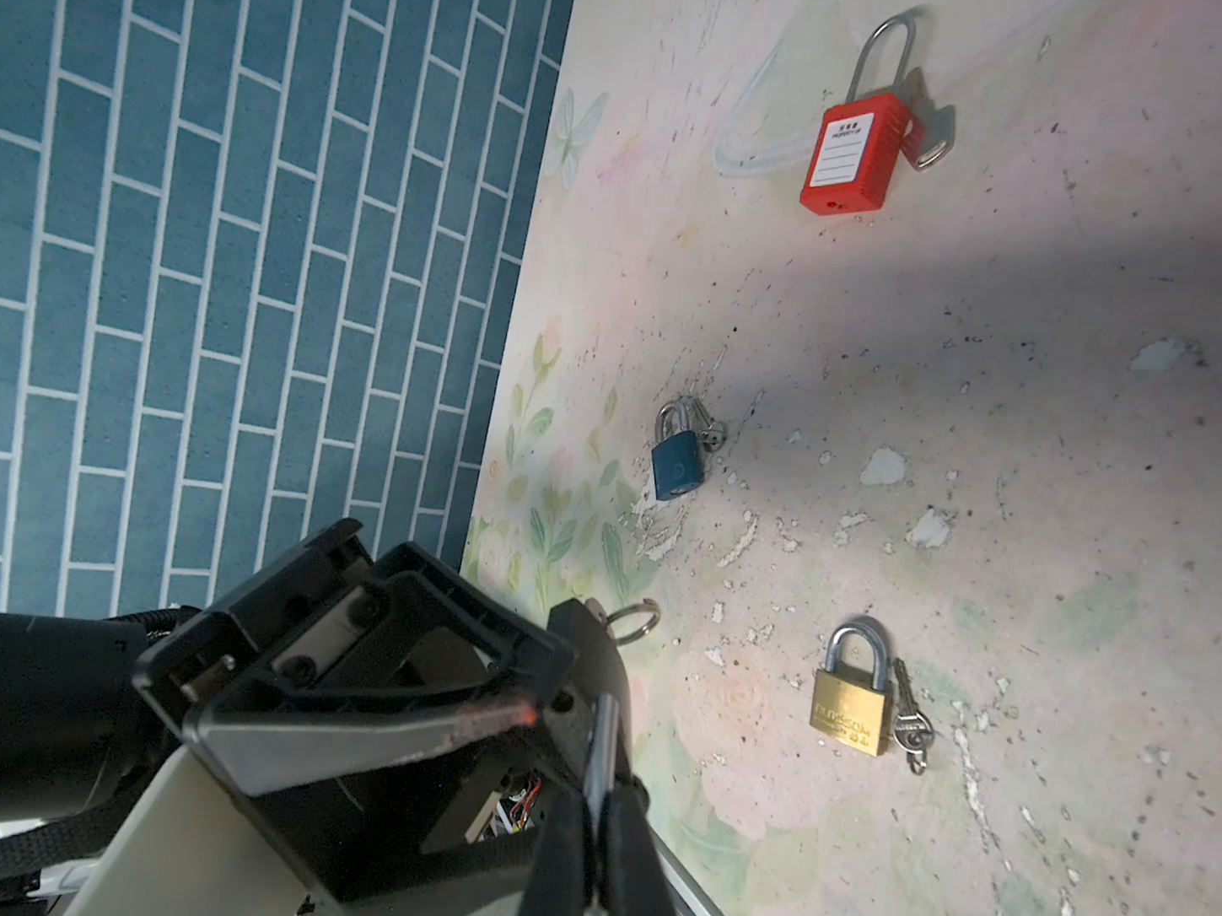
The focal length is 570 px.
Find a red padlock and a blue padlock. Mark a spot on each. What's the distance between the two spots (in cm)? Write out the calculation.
Red padlock: pixel (864, 127), depth ≈ 28.2 cm
Blue padlock: pixel (690, 437), depth ≈ 37.4 cm
Gap across the image ≈ 15.3 cm
Depth gap = 37.4 − 28.2 = 9.2 cm
Total distance = √(gap across the image² + depth gap²) = √(15.3² + 9.2²) = 17.9 cm
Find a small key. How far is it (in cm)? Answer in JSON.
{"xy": [915, 732], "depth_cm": 24.9}
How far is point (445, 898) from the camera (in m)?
0.131
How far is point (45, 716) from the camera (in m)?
0.163
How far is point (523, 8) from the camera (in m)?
0.657
